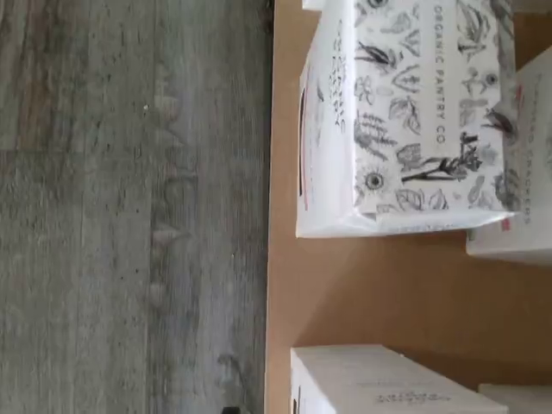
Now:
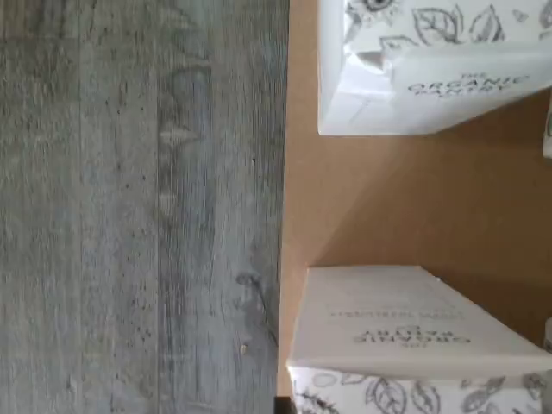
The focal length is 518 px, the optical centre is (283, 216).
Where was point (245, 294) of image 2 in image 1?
[225, 374]
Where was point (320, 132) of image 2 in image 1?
[297, 235]
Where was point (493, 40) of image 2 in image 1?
[442, 209]
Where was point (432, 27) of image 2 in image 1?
[407, 200]
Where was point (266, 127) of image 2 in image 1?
[245, 226]
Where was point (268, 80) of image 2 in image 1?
[246, 188]
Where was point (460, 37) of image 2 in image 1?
[423, 206]
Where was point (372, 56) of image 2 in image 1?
[371, 214]
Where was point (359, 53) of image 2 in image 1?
[363, 213]
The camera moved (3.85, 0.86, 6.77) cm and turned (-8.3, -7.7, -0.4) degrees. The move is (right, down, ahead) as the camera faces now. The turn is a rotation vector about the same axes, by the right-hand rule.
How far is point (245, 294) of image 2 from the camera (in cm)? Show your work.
Same point in image 1: (225, 374)
Lens distortion: small
Corrected for the turn = (225, 374) rotated by (8.3, 7.7, 0.4) degrees = (295, 294)
Parallax in x = 295 − 245 = 50 px
Pixels from centre = 295 − 283 = 12 px
Depth = (focal length × move right − pixels from centre × move ahead) ÷ parallax = (518 × 3.85 − 12 × 6.77) ÷ 50 = (1994.3 − 81.24) ÷ 50 = 1913.06 ÷ 50 = 38.3 cm
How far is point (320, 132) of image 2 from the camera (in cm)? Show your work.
Same point in image 1: (297, 235)
Lens distortion: small
Corrected for the turn = (297, 235) rotated by (8.3, 7.7, 0.4) degrees = (368, 160)
Parallax in x = 368 − 320 = 48 px
Pixels from centre = 368 − 283 = 85 px
Depth = (focal length × move right − pixels from centre × move ahead) ÷ parallax = (518 × 3.85 − 85 × 6.77) ÷ 48 = (1994.3 − 575.45) ÷ 48 = 1418.85 ÷ 48 = 29.6 cm
